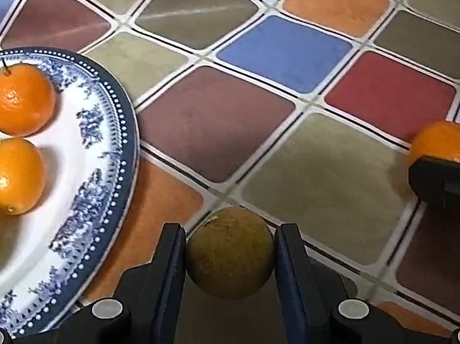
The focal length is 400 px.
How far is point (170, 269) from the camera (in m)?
0.10
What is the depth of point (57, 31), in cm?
26.8
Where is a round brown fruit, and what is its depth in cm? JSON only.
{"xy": [232, 247], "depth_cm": 10.9}
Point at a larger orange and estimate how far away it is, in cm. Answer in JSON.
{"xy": [444, 139], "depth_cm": 15.2}
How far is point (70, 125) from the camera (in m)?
0.20
